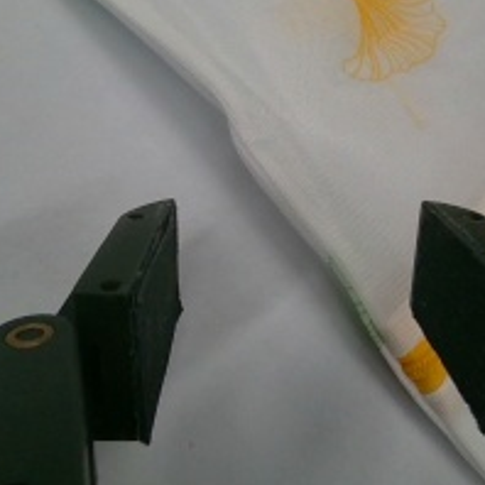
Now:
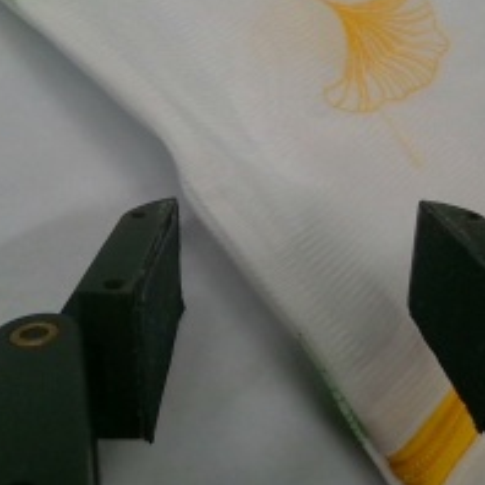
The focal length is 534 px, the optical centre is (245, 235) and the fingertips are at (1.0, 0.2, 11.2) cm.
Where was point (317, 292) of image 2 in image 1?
[342, 225]
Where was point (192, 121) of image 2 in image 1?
[233, 87]
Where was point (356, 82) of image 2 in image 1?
[368, 55]
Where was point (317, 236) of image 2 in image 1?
[342, 181]
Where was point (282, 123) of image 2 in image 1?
[307, 92]
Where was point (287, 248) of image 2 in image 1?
[319, 190]
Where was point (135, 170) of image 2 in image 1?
[188, 126]
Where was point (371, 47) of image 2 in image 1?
[380, 26]
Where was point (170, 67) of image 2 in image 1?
[213, 40]
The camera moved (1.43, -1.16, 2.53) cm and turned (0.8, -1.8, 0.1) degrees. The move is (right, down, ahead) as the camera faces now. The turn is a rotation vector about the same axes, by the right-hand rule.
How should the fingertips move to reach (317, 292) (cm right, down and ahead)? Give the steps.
Same point in image 1: (342, 225)
Lens distortion: small
With the camera's turn undone = (342, 225) rotated by (-0.8, 1.8, -0.1) degrees = (359, 232)
Disparity in y = 232 - 292 = -60 px
Pixels from centre = 232 - 235 = -3 px
Depth = (focal length * move down - pixels from centre * move ahead) / disparity = (534 * (-1.16) - (-3) * 2.53) / (-60) = (-619.44 - (-7.59)) / (-60) = -611.85 / (-60) = 10.2 cm
Right of the camera = (x - centre x) * depth / focal length = (317 - 245) * 10.2 / 534 = 1.4 cm
Down from the camera = (y - centre y) * depth / focal length = (292 - 235) * 10.2 / 534 = 1.1 cm
From the fingertips = (right, down, depth) - fingertips = (1.4, 1.1, 10.2) - (1.0, 0.2, 11.2) = (0.4, 0.9, -1.0) cm
Between the fingers? yes
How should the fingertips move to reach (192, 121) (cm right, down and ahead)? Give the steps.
Same point in image 1: (233, 87)
Lens distortion: small
With the camera's turn undone = (233, 87) rotated by (-0.8, 1.8, -0.1) degrees = (250, 95)
Disparity in x = 250 - 192 = 58 px
Pixels from centre = 250 - 245 = 5 px
Depth = (focal length * move right - pixels from centre * move ahead) / disparity = (534 * 1.43 - 5 * 2.53) / 58 = (763.62 - 12.65) / 58 = 750.97 / 58 = 12.9 cm
Right of the camera = (x - centre x) * depth / focal length = (192 - 245) * 12.9 / 534 = -1.3 cm
Down from the camera = (y - centre y) * depth / focal length = (121 - 235) * 12.9 / 534 = -2.8 cm
From the fingertips = (right, down, depth) - fingertips = (-1.3, -2.8, 12.9) - (1.0, 0.2, 11.2) = (-2.3, -3.0, 1.7) cm
Between the fingers? no
